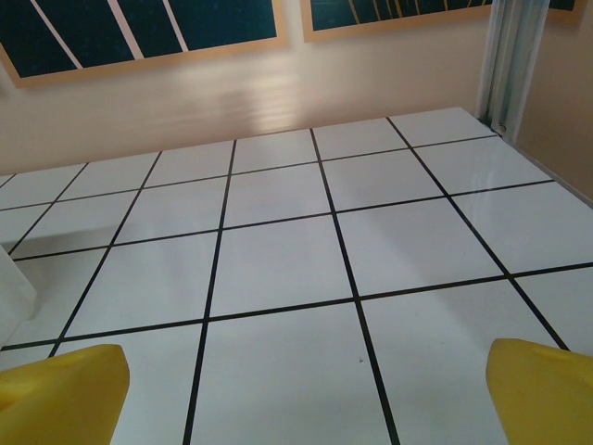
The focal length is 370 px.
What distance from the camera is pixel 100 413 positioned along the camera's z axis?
0.271ft

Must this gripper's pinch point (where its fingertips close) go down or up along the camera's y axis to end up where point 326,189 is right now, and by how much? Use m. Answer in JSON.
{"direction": "up", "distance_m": 0.070}

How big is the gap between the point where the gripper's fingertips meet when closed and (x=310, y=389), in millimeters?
113

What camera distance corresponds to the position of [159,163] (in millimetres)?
450

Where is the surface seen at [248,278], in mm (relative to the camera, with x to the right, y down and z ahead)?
(-35, 38, 268)

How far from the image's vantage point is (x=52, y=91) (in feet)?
1.444

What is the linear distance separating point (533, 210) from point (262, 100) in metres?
0.327

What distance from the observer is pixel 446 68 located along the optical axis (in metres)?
0.458

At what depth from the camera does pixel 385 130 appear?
444mm

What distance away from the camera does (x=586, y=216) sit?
0.900 ft

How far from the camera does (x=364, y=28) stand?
0.426 meters

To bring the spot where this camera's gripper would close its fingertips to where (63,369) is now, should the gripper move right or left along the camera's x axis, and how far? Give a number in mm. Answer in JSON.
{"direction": "left", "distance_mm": 50}

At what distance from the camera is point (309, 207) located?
33.2cm

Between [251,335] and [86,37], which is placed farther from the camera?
[86,37]

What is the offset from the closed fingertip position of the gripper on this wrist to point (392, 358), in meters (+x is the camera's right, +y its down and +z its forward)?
(0.051, 0.039, 0.109)

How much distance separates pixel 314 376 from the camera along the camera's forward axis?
19.9cm

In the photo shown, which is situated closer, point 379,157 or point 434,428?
point 434,428

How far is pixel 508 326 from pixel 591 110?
0.907ft

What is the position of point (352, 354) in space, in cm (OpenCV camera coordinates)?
(3.2, 7.2, 20.7)

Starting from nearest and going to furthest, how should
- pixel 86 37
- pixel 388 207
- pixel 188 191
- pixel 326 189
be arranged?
pixel 388 207 < pixel 326 189 < pixel 188 191 < pixel 86 37

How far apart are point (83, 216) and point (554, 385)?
406 mm

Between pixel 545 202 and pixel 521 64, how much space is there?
0.224 metres

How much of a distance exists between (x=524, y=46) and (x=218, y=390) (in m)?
0.475

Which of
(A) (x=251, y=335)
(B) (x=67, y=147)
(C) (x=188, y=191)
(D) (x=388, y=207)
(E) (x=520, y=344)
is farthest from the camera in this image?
(B) (x=67, y=147)

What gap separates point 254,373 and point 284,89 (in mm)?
360

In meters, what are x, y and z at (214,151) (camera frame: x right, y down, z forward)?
(-0.102, -0.094, 0.458)

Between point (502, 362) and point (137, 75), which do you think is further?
point (137, 75)
